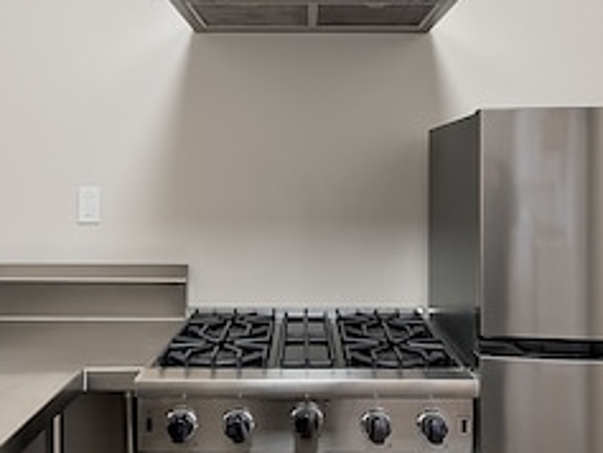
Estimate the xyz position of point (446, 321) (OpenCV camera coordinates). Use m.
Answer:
(0.37, 0.24, 2.12)

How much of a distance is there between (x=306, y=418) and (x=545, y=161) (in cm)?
70

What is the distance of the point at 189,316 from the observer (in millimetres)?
2370

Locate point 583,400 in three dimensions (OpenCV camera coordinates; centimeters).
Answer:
(56, 34, 167)

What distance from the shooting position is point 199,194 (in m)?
2.44

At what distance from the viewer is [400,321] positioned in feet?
7.60

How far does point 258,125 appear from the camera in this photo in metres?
2.43

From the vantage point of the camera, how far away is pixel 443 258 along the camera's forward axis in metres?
2.13

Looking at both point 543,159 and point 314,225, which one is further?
point 314,225

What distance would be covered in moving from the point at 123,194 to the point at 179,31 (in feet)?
1.63

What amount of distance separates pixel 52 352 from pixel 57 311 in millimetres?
409

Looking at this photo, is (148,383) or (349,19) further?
(349,19)

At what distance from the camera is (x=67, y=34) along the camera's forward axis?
2.40 meters

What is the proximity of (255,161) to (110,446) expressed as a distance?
90cm

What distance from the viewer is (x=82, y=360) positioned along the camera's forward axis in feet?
6.28

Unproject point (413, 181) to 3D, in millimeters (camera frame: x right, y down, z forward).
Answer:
(327, -132, 2434)

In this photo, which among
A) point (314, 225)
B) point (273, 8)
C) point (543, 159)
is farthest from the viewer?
point (314, 225)

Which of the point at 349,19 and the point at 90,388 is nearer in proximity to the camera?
the point at 90,388

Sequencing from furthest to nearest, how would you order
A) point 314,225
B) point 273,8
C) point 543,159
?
point 314,225 > point 273,8 > point 543,159

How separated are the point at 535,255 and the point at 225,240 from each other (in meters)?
1.03

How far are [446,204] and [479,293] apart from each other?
403 mm

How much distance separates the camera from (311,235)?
8.03ft

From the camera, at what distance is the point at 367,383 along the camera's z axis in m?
1.70
